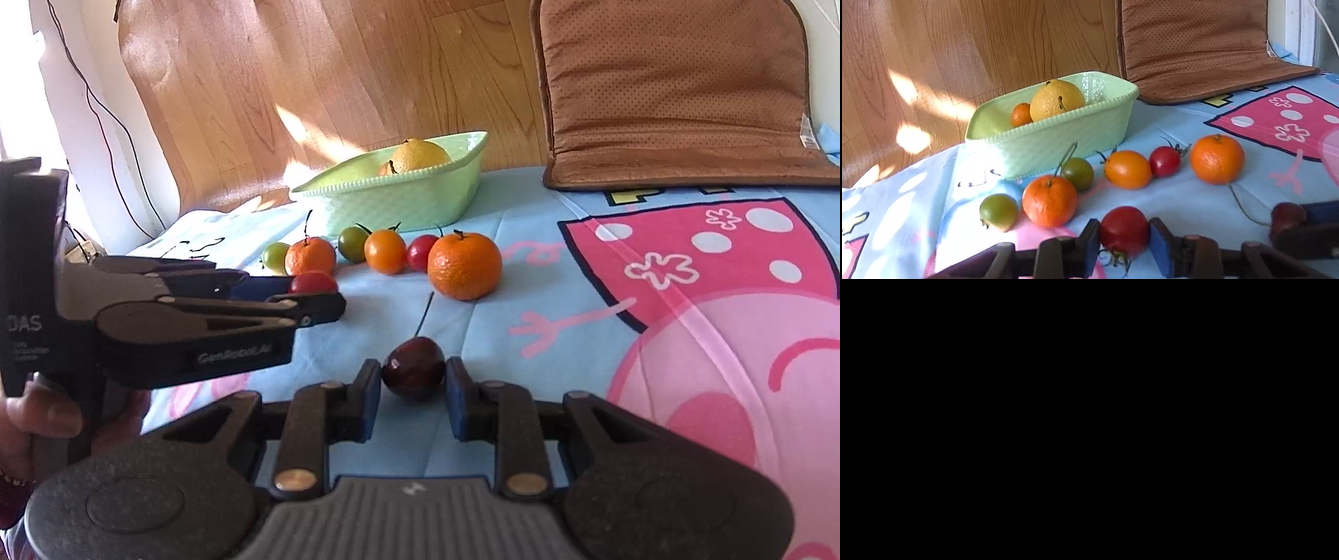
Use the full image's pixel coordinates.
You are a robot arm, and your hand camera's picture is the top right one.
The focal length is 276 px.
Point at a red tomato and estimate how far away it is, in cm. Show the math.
Position in the image: (1124, 231)
Edge pixels: (1103, 218), (1142, 251)
Apparent size = sqrt((1142 - 1103)^2 + (251 - 218)^2) = 51 px
Actual size: about 2.8 cm
Distance = focal length * actual size / apparent size = 276 * 2.8 / 51 = 15.2 cm
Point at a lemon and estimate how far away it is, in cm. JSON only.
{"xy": [1057, 100], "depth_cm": 29.1}
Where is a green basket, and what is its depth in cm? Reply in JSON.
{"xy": [1063, 144], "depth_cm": 24.4}
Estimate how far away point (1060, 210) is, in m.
0.178
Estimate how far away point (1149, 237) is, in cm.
14.6
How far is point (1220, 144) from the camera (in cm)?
19.7
